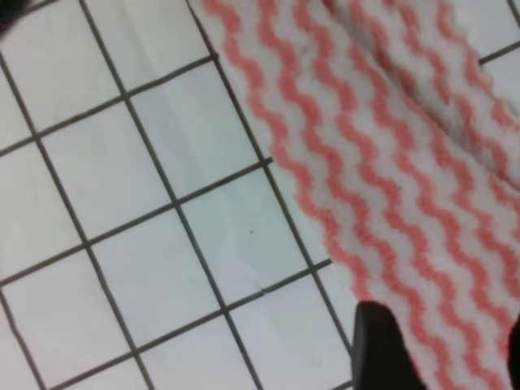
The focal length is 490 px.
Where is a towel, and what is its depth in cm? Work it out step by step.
Pixel: (390, 146)
Opposite edges: (313, 217), (512, 108)
Size in pixels = √((512 - 313)² + (217 - 108)²) = 227 px
Actual size ≈ 9.3 cm
Depth = focal length · actual size / size in pixels = 490 · 9.3 / 227 = 20.1 cm
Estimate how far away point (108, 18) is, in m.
0.204
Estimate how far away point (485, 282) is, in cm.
20.5
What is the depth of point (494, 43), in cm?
20.1
